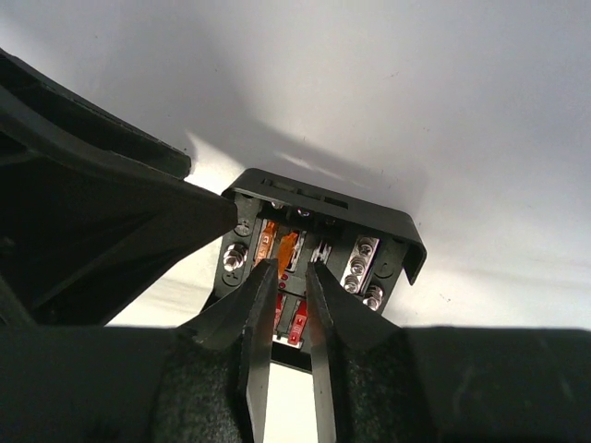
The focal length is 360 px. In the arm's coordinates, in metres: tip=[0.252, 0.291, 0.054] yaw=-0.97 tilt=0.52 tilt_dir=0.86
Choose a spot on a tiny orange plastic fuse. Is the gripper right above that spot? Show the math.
Tiny orange plastic fuse: at (288, 242)
Going straight down, the gripper lands at: (289, 253)
Offset right in the picture ≈ 0.000 m
Offset up in the picture ≈ 0.006 m
Picture right, in the arm's axes = (cos(yaw), sin(yaw)) = (cos(-0.97), sin(-0.97)) = (0.565, -0.825)
Picture up, in the arm's axes = (-sin(yaw), cos(yaw)) = (0.825, 0.565)
Move = offset right × picture right + offset up × picture up = 0.000 × (0.565, -0.825) + 0.006 × (0.825, 0.565) = (0.005, 0.003) m
Goal = tip + move = (0.252, 0.291) + (0.005, 0.003) = (0.257, 0.294) m
Length of the move = √(0.005² + 0.003²) = 0.006 m
Lined up (within 0.02 m)? 0.006 < 0.02, so yes
